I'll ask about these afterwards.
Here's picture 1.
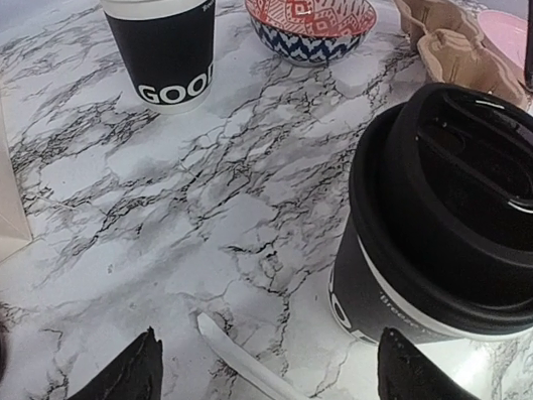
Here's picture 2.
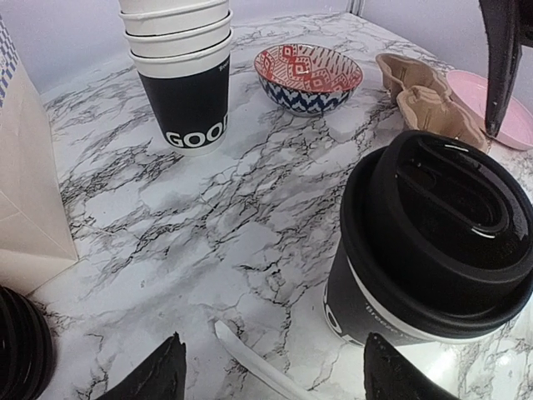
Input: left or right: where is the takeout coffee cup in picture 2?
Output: right
